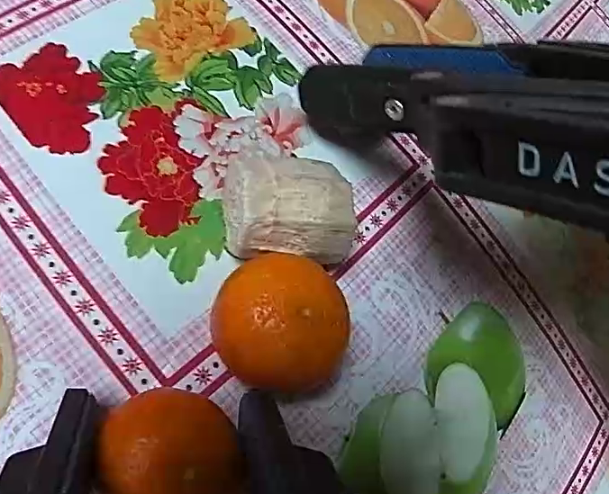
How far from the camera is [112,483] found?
9.8cm

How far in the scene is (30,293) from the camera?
0.126m

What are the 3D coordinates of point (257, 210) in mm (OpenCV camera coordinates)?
(-11, -9, 134)

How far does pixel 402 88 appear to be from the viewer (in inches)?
5.45

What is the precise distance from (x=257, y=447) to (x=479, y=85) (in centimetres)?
8.9

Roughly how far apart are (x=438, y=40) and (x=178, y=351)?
176mm

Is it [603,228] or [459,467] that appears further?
[459,467]

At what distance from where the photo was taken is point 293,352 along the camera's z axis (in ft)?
0.412

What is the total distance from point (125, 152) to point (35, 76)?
0.039 meters

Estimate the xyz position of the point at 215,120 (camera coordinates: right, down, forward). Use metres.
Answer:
(-0.026, -0.039, 0.166)

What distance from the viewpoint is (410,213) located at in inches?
7.26

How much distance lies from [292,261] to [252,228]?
13mm

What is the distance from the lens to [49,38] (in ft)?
0.506

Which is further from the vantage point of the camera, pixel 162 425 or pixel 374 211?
pixel 374 211

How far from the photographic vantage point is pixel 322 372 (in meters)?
0.131

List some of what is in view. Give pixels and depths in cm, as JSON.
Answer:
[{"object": "pale ginger chunk", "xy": [289, 211], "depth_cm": 13.6}]

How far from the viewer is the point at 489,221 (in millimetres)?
200

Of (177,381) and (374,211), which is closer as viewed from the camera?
(177,381)
